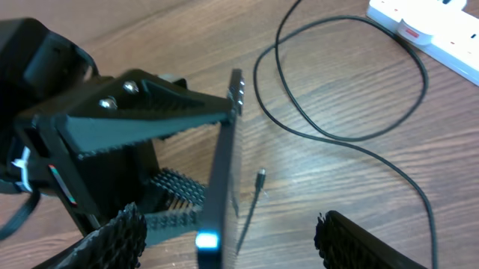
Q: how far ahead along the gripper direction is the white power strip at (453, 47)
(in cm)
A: About 26.1 cm along the axis.
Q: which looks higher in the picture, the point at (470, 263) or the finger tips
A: In the picture, the finger tips appear higher than the point at (470, 263).
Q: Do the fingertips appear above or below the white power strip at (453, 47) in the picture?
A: The fingertips appear below the white power strip at (453, 47) in the picture.
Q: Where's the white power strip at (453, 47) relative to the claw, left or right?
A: My answer: right.
